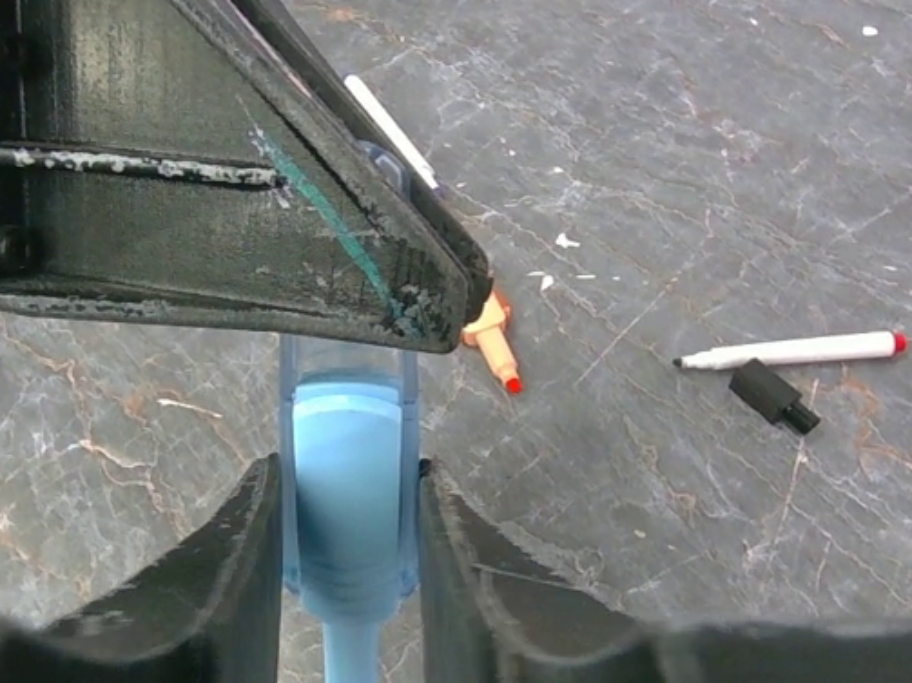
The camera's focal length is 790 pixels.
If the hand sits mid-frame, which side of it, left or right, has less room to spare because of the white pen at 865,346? right
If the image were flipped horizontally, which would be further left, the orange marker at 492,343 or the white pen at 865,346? the white pen
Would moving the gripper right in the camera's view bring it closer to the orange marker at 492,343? yes
